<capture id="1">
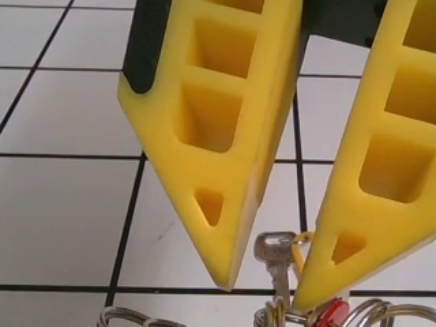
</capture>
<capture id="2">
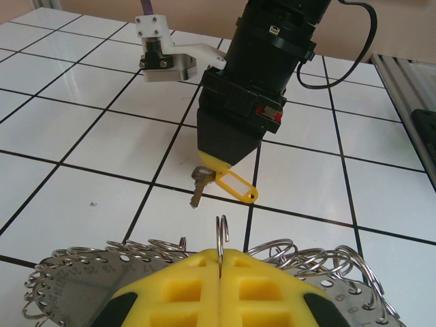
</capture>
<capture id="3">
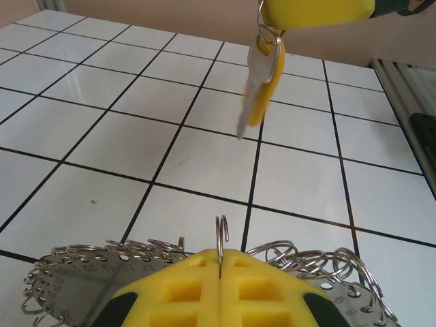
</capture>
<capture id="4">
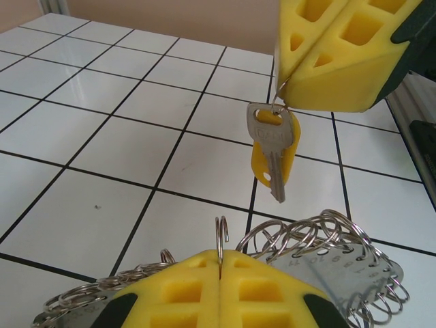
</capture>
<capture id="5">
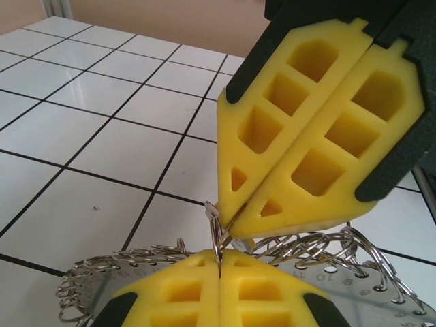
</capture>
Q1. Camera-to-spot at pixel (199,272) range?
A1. Around 7.5 centimetres

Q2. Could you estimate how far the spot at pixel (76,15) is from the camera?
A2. Around 63.6 centimetres

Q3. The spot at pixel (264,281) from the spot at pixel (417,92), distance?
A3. Around 6.0 centimetres

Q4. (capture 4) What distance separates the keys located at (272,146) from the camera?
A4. Around 11.3 centimetres

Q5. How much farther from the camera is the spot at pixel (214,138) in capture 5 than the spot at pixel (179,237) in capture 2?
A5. 11.8 centimetres

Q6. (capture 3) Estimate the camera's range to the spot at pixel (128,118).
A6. Around 34.2 centimetres

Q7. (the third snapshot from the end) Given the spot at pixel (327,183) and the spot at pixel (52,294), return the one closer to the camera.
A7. The spot at pixel (52,294)

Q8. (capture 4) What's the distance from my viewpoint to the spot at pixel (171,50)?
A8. Around 51.6 centimetres

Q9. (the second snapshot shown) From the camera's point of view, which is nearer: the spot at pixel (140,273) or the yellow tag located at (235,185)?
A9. The spot at pixel (140,273)

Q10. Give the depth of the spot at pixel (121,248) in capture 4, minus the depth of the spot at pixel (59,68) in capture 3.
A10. -18.5 centimetres

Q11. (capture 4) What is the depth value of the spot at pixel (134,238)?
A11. Around 23.6 centimetres

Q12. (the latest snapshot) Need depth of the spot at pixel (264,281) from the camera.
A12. Around 7.2 centimetres

